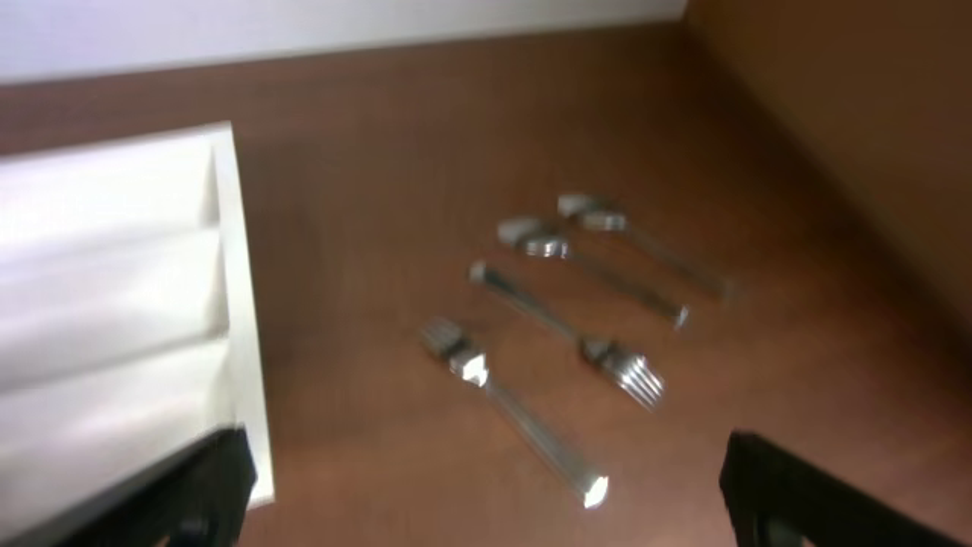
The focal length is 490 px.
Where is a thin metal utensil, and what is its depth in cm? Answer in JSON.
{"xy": [453, 348], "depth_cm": 40.1}
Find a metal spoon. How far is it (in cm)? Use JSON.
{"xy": [532, 236], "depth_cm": 47.3}
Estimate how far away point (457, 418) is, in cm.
36.9
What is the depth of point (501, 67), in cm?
62.9
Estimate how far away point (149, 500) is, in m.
0.067
